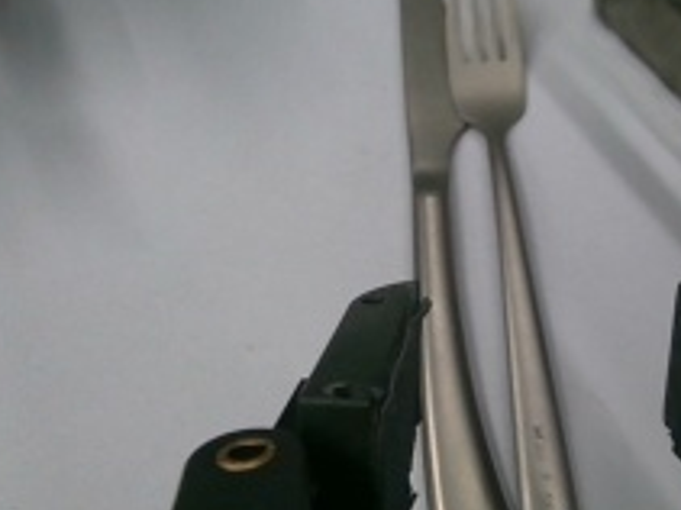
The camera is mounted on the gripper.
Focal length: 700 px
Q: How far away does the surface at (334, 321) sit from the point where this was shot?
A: 19.0 centimeters
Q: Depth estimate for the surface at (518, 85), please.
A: 21.2 centimeters
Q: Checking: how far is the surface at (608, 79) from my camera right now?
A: 20.8 centimeters
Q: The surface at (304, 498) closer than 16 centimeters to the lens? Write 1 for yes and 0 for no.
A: 1
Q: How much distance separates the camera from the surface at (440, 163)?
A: 20.4 centimeters
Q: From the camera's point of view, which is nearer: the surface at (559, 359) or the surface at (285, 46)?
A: The surface at (559, 359)
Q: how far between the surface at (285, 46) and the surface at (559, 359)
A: 14.7 centimeters
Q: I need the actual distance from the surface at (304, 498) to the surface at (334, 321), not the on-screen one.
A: 12.7 centimeters
